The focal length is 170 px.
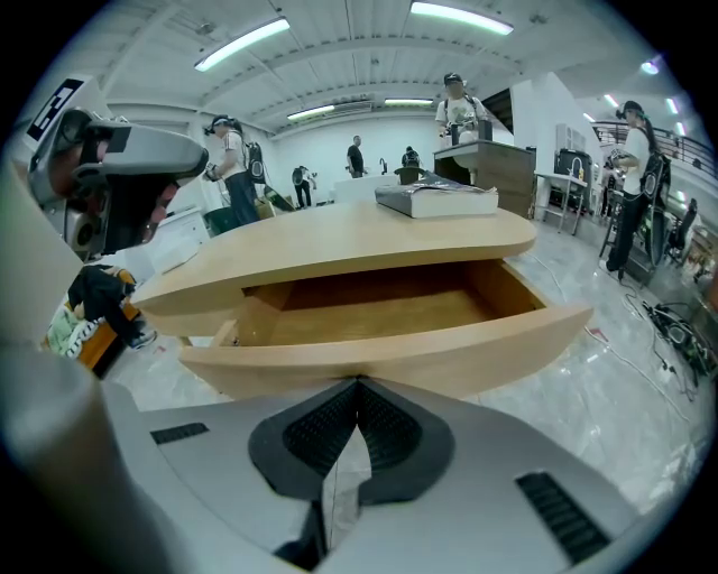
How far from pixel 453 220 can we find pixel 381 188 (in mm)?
229

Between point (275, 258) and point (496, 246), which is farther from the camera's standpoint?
point (275, 258)

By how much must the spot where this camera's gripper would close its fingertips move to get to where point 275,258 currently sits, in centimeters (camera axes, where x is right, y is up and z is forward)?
(-9.0, 9.0, 7.6)

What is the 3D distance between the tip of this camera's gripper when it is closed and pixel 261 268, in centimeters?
13.5

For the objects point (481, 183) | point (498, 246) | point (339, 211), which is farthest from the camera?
point (481, 183)

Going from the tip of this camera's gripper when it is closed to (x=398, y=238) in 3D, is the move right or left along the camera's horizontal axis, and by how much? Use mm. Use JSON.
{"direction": "right", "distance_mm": 51}

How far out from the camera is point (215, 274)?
0.594ft

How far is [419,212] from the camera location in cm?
23.0

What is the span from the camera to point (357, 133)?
3653 mm

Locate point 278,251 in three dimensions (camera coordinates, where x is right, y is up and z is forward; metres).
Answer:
(-0.103, 0.049, 0.201)

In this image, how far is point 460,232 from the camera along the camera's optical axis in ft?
0.563

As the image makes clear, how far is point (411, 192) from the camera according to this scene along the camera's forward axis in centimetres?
21.9

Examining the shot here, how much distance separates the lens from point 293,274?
15.8 cm

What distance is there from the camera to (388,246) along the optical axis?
0.528 feet

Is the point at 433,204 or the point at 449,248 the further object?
the point at 433,204

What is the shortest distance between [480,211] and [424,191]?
114mm

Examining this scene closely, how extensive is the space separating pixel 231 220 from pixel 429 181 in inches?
115.23

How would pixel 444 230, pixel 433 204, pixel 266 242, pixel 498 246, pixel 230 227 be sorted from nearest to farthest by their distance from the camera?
1. pixel 498 246
2. pixel 444 230
3. pixel 433 204
4. pixel 266 242
5. pixel 230 227

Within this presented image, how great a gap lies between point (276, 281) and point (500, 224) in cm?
29.9

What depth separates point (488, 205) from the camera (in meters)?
0.228

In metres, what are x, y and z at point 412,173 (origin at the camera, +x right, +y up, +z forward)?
(0.763, 1.670, 2.053)

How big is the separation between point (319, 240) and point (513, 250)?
0.750 ft

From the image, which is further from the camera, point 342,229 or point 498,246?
point 342,229

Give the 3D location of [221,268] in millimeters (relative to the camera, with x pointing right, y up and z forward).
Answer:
(-191, 30, 195)

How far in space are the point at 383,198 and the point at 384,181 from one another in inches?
67.88

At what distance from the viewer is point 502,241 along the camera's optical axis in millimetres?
142
